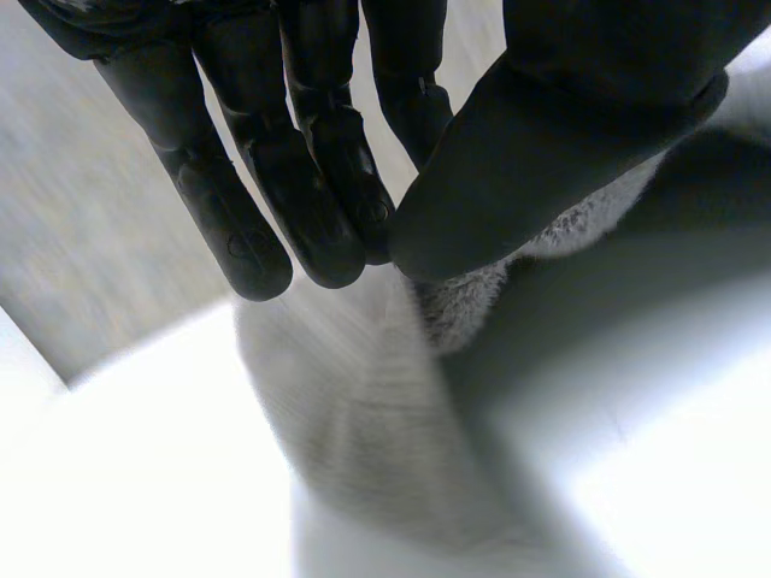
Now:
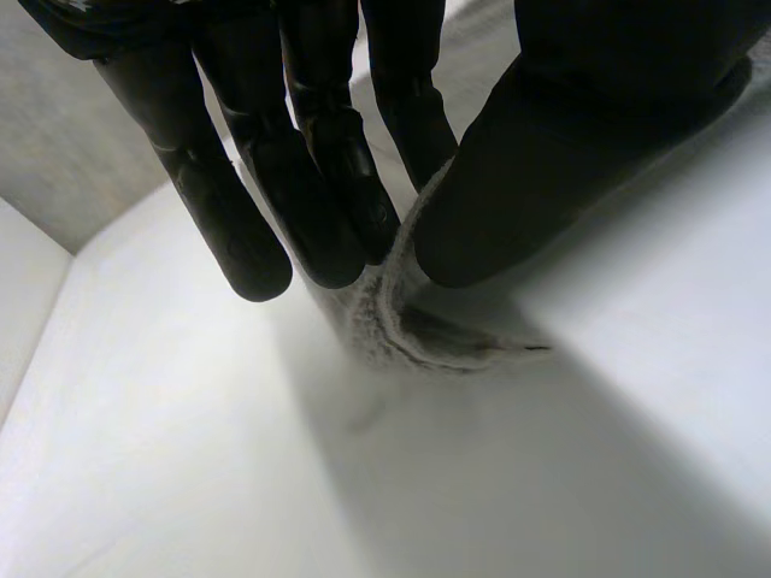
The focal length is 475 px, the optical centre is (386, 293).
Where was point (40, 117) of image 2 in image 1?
[73, 248]
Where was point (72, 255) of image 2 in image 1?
[64, 381]
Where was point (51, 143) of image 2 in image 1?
[76, 273]
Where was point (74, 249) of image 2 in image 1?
[67, 375]
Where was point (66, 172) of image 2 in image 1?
[84, 301]
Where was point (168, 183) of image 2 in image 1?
[180, 322]
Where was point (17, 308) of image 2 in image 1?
out of view
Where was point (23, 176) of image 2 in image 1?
[41, 300]
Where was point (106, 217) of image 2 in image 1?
[111, 348]
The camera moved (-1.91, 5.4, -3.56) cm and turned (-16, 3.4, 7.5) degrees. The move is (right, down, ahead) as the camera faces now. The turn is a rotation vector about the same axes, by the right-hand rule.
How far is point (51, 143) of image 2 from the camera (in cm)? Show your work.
Match in image 1: (76, 273)
Lens distortion: small
Without the rotation = (76, 273) rotated by (16, -3.4, -7.5) degrees = (11, 179)
Disparity in x = 11 - 51 = -40 px
Pixels from centre = 11 - 386 = -375 px
Depth = (focal length × move right - pixels from centre × move ahead) / disparity = (475 × (-1.91) - (-375) × (-3.56)) / (-40) = (-907.25 - 1335) / (-40) = -2242.25 / (-40) = 56.1 cm
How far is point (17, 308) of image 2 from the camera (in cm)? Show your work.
Match in image 1: out of view, so can't triangulate
Depth by eye ≈ 49.0 cm
